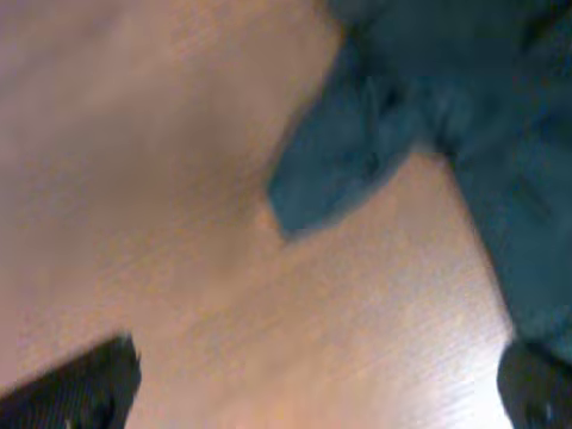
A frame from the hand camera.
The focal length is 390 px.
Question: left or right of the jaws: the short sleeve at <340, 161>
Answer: right

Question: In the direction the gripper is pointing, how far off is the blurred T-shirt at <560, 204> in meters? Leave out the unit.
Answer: 0.130

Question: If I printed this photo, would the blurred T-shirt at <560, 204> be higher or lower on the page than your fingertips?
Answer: higher

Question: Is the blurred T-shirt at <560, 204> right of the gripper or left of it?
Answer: right

